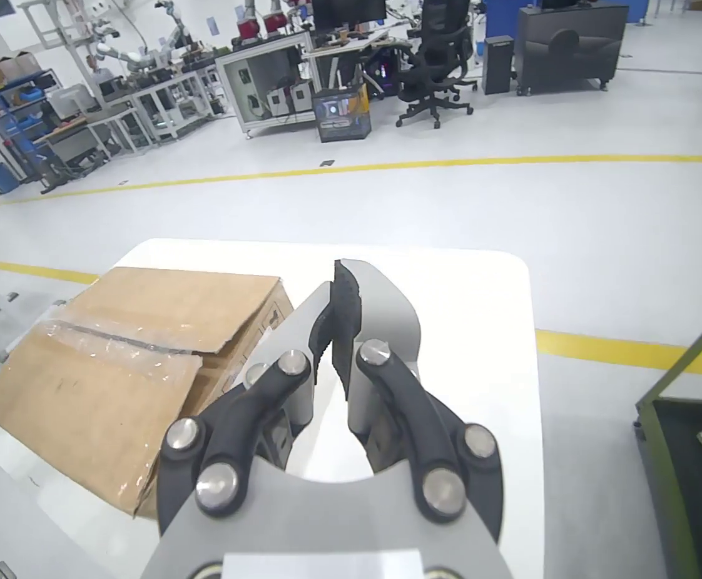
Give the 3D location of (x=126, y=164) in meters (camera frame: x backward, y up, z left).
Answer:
(-3.849, 1.703, 3.083)

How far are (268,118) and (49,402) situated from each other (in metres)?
3.792

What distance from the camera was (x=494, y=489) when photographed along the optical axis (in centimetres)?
6.4

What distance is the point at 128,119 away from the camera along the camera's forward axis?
4226mm

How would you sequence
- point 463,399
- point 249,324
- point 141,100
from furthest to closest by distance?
1. point 141,100
2. point 463,399
3. point 249,324

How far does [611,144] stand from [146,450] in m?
2.859

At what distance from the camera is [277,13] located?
334.4cm

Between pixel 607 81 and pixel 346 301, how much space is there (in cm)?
397.3

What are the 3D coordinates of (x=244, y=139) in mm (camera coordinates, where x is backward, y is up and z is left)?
(-3595, 1852, 1330)

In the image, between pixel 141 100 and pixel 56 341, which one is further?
pixel 141 100

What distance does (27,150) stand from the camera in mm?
3665

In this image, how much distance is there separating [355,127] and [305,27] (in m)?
1.221

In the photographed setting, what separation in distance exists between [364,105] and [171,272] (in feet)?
9.605

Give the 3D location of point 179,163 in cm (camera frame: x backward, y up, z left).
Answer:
(-342.1, 149.5, 206.2)

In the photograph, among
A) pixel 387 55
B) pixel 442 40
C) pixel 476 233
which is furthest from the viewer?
pixel 387 55

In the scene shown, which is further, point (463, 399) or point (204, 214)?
point (204, 214)

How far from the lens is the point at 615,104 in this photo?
2.445 m

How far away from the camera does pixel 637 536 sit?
65.7cm

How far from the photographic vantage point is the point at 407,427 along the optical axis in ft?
0.230

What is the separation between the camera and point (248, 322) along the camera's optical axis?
310 millimetres

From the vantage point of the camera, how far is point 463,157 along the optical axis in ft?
7.230

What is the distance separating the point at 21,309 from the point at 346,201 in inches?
92.78

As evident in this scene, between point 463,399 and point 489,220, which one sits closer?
point 463,399
